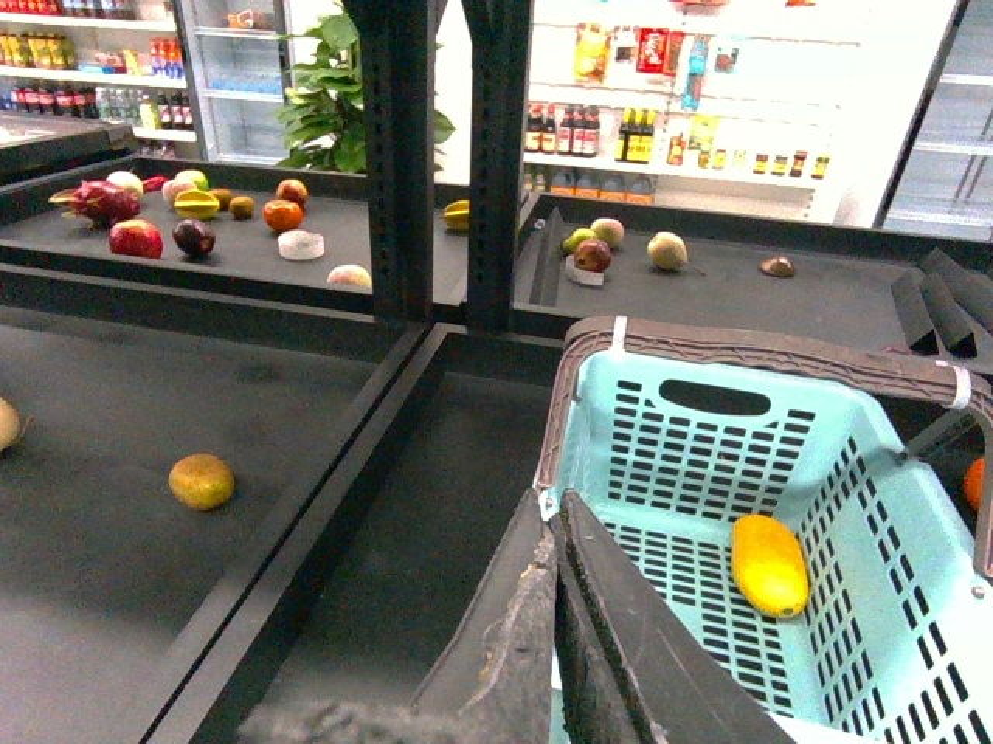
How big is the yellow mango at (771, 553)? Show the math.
Actual size ≈ 9.8 cm
Opposite edges: (771, 516), (771, 614)
Size in pixels = 614 − 516 = 98 px
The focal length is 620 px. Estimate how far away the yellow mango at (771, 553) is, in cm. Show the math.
Distance = focal length × actual size / size in pixels = 620 × 9.8 / 98 = 62.0 cm
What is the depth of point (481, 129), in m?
0.81
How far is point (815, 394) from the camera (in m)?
0.58
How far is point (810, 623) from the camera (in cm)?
55.4
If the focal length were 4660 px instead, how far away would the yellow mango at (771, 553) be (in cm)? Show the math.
Distance = focal length × actual size / size in pixels = 4660 × 9.8 / 98 = 466.0 cm
